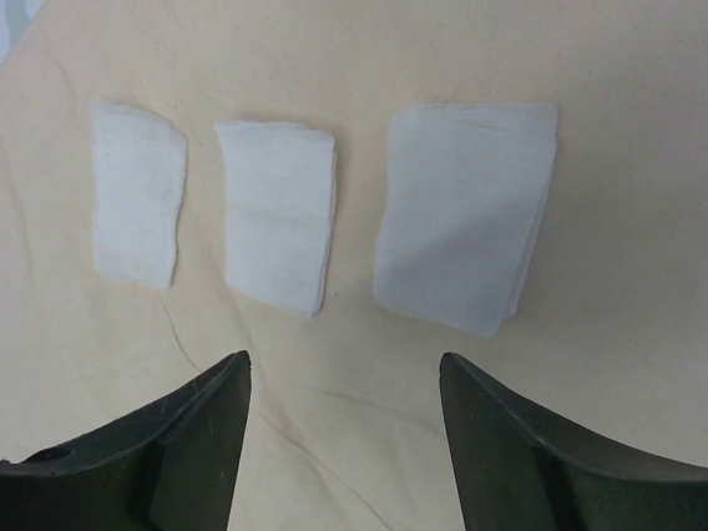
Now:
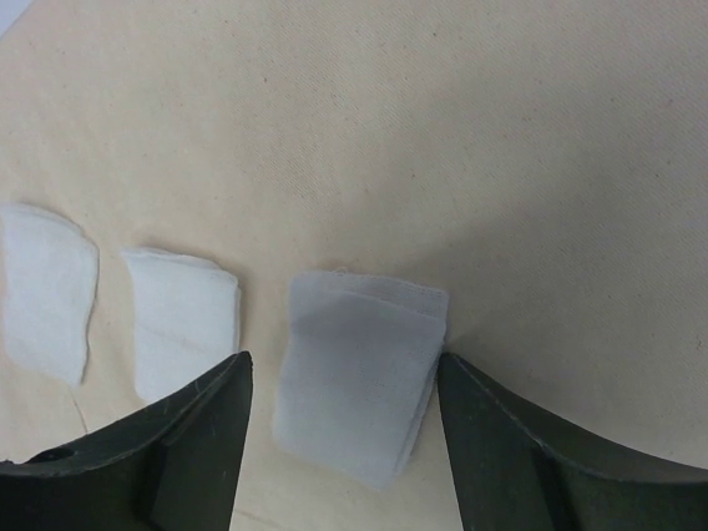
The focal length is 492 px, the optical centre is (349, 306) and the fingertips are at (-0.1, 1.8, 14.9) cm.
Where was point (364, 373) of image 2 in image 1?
[469, 210]
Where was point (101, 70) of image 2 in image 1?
out of view
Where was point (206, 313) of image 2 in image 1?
[301, 179]
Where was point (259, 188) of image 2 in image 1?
[354, 40]
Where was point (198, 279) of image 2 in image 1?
[293, 145]
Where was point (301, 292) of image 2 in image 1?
[399, 135]
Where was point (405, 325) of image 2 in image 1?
[512, 151]
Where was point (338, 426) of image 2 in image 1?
[442, 273]
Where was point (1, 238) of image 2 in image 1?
[90, 148]
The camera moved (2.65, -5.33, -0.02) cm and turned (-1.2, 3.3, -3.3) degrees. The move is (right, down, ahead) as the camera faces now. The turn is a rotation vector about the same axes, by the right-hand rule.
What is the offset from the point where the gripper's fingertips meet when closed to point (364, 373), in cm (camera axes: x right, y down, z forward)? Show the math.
Same point in image 1: (469, 210)
Lens distortion: small
Corrected for the turn = (469, 210) rotated by (1.2, -3.3, 3.3) degrees = (445, 207)
Shift in y = 207 - 373 = -166 px
Pixels from centre = 207 - 306 = -99 px
Depth = (focal length * move down - pixels from centre * move ahead) / shift = (492 * (-5.33) - (-99) * (-0.02)) / (-166) = (-2622.36 - 1.98) / (-166) = -2624.34 / (-166) = 15.8 cm
Right of the camera = (x - centre x) * depth / focal length = (364 - 349) * 15.8 / 492 = 0.5 cm
Down from the camera = (y - centre y) * depth / focal length = (373 - 306) * 15.8 / 492 = 2.2 cm
From the fingertips = (right, down, depth) - fingertips = (0.5, 2.2, 15.8) - (-0.1, 1.8, 14.9) = (0.6, 0.4, 0.9) cm
Would the fingertips close on that exact spot? yes
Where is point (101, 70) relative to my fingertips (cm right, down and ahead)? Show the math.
Same point in image 1: out of view, so can't triangulate
Depth: about 16.8 cm
Right of the camera: about -8.6 cm
Down from the camera: about -8.2 cm
From the fingertips = (right, down, depth) - fingertips = (-8.6, -8.2, 16.8) - (-0.1, 1.8, 14.9) = (-8.5, -10.0, 1.9) cm
Would the fingertips close on that exact spot? no
